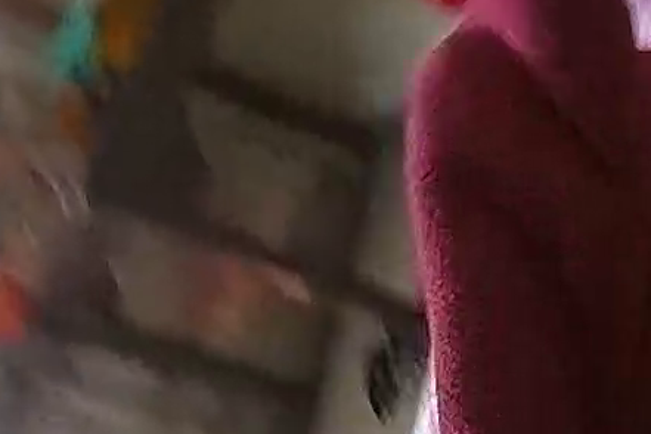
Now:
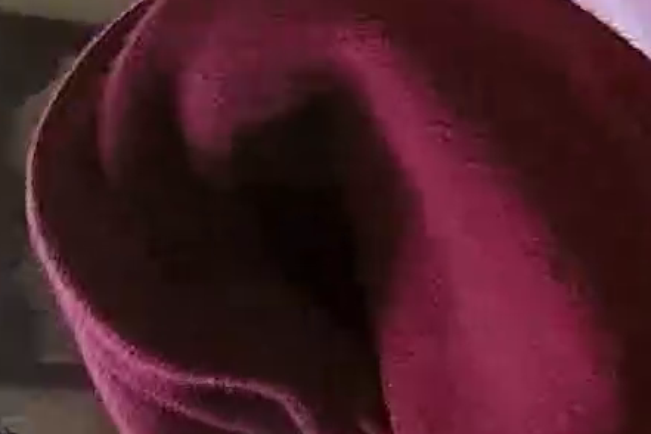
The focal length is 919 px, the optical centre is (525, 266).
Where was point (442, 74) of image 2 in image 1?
moved
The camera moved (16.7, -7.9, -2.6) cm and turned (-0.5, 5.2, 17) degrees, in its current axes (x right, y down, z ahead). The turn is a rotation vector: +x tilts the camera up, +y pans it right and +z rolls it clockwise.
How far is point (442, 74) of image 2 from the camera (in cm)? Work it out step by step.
Same point in image 1: it moved, so can't triangulate
Depth ~ 7.5 cm
